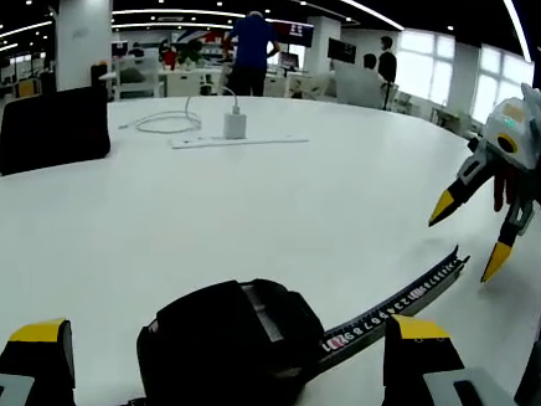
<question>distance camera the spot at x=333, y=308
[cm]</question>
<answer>19.6</answer>
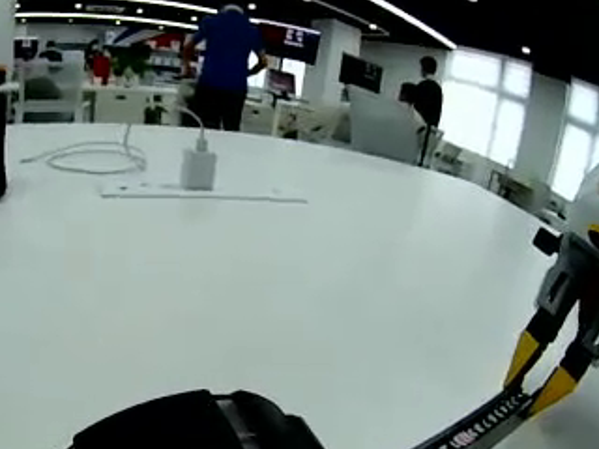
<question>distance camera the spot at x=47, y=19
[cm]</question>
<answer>487.0</answer>
